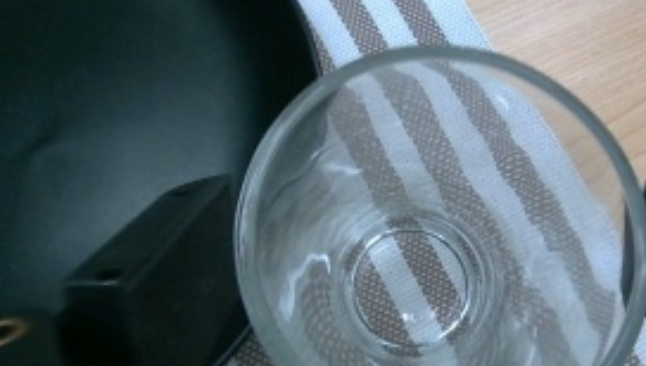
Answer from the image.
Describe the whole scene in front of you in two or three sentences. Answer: A clear, round glass vessel is seen from above, with a brown and white striped cloth visible through it. A smooth black plate is on the left, with a dark part of my gripper in front of it. Light-coloured wood shows at the upper right.
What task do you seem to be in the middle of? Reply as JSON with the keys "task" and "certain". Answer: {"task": "handling or placing a clear glass vessel near a black plate", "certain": false}
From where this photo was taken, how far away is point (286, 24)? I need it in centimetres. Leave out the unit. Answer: 18.7
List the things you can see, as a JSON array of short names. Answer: ["black plate", "clear round glass vessel", "striped cloth", "wooden surface", "black gripper part"]
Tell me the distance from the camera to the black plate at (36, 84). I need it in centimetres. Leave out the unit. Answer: 20.8
